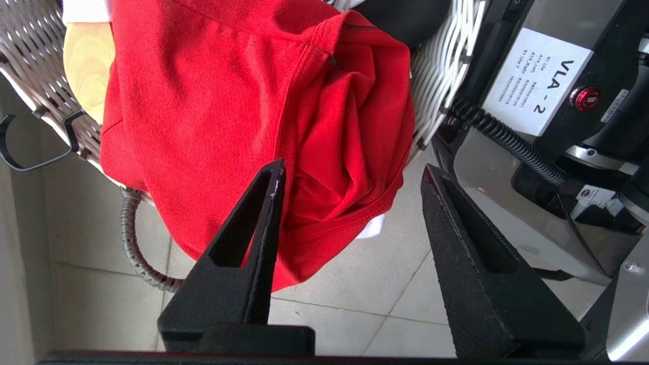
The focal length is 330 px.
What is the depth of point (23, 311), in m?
0.661
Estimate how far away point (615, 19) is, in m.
0.326
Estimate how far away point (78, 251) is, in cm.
71.5
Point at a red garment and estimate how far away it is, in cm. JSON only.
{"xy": [244, 116], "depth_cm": 17.6}
